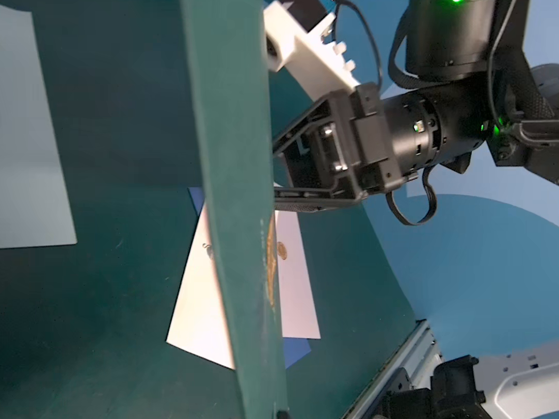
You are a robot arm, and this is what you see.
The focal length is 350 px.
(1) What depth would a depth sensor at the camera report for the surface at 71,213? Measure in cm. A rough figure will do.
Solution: Estimated at 27 centimetres.
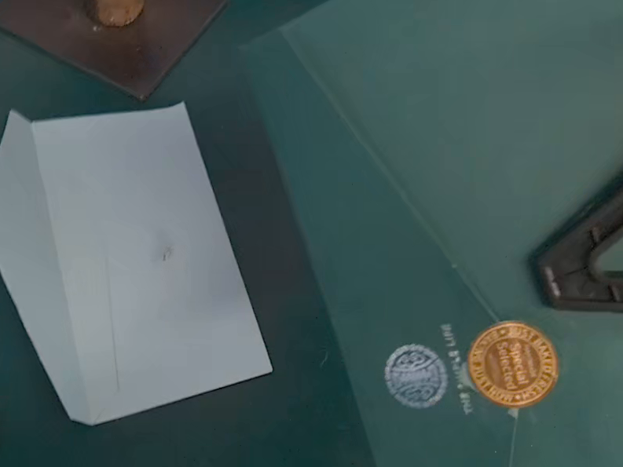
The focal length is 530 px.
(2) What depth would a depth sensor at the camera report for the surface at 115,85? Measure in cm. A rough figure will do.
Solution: Estimated at 42 centimetres.
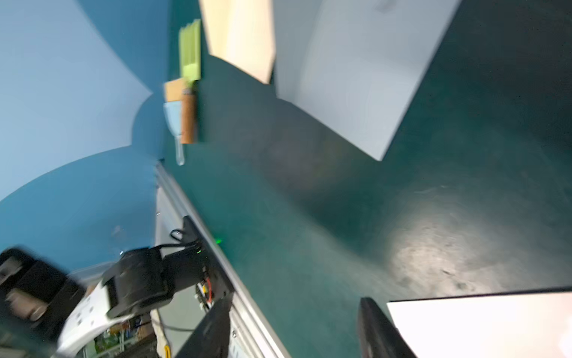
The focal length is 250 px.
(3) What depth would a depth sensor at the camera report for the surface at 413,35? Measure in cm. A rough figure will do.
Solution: Estimated at 17 centimetres.
